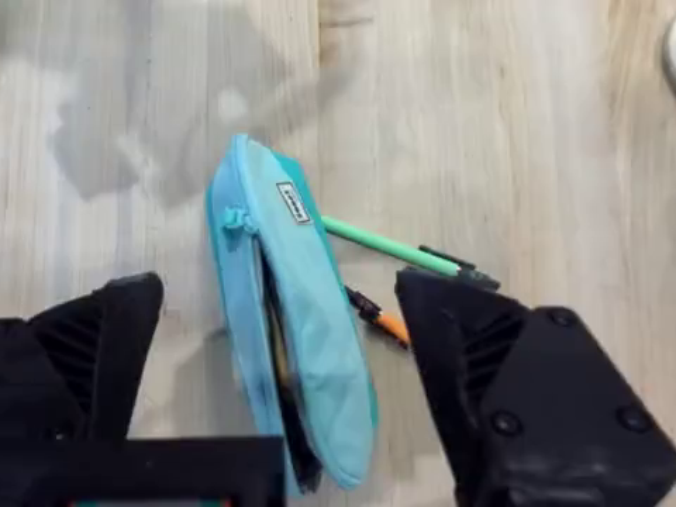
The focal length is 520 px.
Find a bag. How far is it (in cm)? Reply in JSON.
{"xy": [300, 361], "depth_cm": 29.8}
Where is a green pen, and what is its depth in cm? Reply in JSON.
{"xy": [344, 227], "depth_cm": 38.8}
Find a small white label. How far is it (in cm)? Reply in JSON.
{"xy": [288, 189], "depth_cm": 35.6}
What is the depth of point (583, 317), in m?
0.381
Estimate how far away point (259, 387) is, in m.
0.299
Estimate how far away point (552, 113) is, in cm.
40.5
